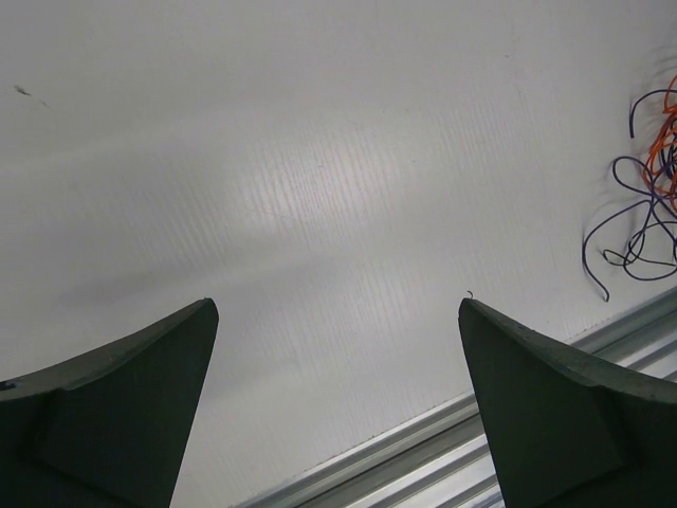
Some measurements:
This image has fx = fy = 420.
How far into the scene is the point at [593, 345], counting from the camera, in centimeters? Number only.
34.1
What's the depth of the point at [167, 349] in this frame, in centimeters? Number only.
11.0
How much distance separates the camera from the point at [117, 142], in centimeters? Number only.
22.7
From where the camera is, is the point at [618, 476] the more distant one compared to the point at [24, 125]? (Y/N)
N.
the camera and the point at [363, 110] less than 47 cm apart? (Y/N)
Y.
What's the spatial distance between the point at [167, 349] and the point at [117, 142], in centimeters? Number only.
16.3
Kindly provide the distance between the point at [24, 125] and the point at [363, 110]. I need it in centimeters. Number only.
18.4
